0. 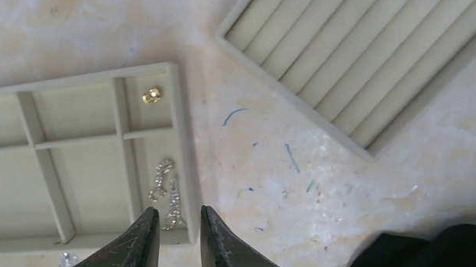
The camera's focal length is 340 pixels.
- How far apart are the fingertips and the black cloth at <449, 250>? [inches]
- Approximately 8.0 in.
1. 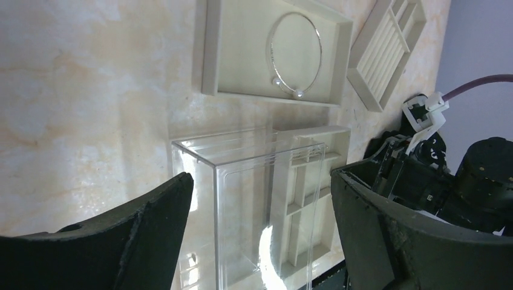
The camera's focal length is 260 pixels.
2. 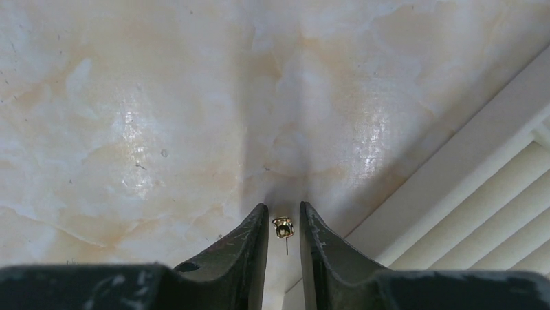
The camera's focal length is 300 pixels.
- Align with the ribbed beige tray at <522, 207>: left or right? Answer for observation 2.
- Right.
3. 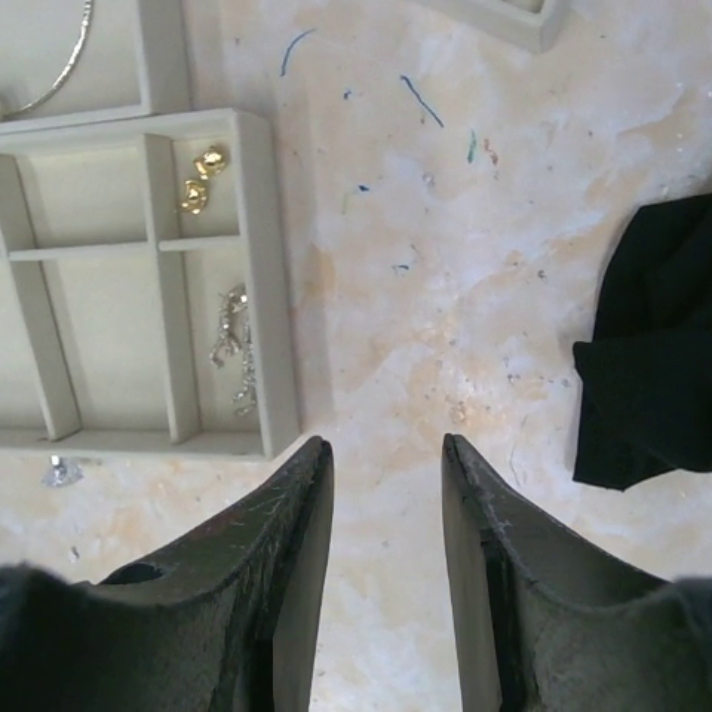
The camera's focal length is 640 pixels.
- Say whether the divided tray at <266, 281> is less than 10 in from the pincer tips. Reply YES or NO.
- YES.
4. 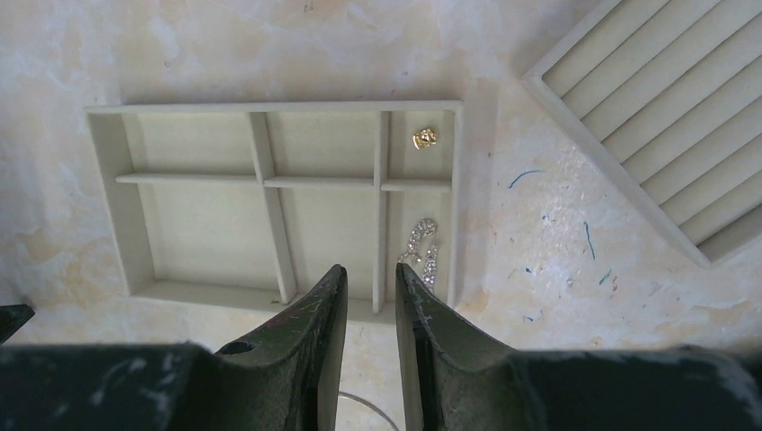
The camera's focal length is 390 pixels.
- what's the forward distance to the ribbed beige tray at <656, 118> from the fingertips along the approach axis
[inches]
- Approximately 3.0 in.
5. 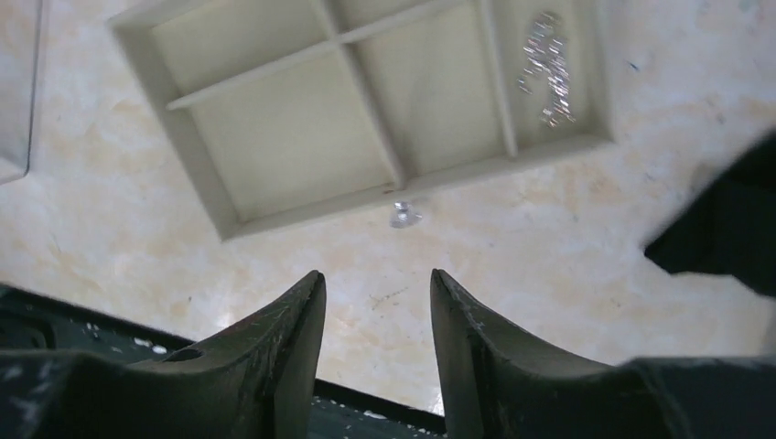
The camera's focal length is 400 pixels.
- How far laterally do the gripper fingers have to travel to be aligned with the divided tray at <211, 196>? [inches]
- Left by 4.5 in.
